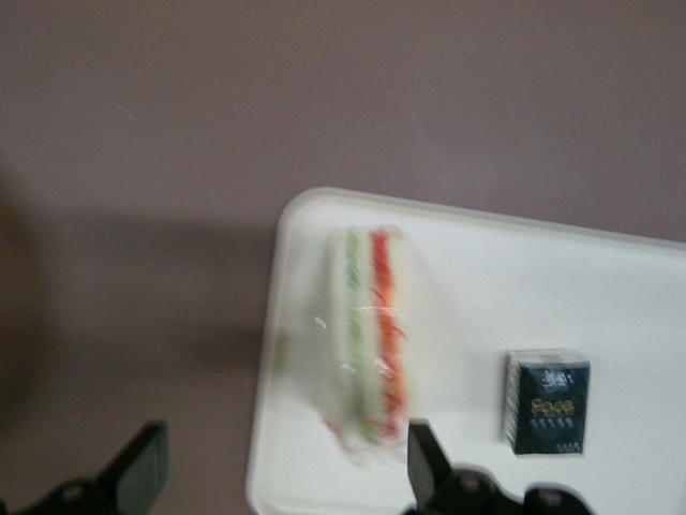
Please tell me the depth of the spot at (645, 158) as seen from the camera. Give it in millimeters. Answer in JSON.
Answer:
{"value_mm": 309}
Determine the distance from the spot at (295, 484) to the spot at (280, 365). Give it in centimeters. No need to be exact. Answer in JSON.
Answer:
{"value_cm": 10}
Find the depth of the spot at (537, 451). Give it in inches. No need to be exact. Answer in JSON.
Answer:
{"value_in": 12}
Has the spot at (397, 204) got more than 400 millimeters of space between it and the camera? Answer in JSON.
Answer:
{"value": false}
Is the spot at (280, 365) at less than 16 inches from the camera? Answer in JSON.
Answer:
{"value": true}
